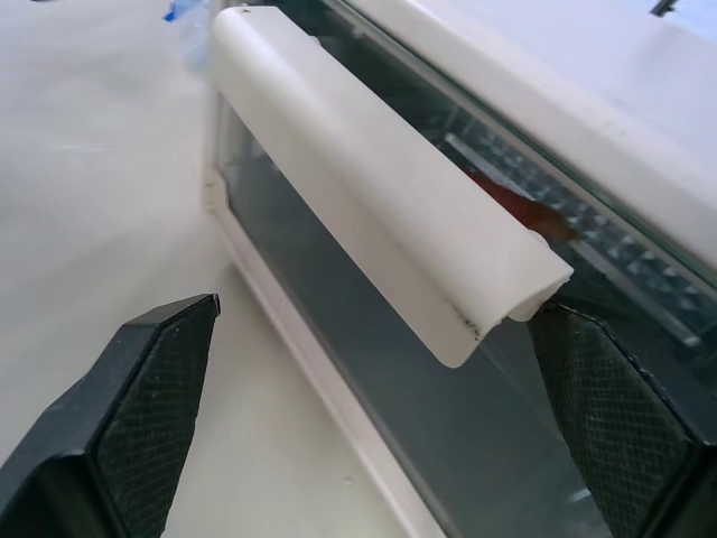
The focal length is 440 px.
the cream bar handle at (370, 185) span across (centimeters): 3.1
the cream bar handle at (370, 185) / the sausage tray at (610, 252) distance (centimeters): 5.1
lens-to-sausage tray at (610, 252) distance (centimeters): 9.1
